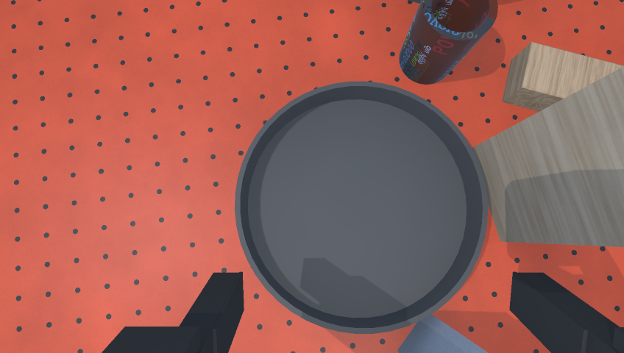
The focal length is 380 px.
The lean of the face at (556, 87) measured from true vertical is 90°.
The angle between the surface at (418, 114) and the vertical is 5°.
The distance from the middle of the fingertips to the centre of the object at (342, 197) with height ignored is 4.0 cm.
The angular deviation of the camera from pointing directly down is 9°.
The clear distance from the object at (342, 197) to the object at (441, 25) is 1.8 cm.
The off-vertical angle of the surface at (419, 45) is 1°.
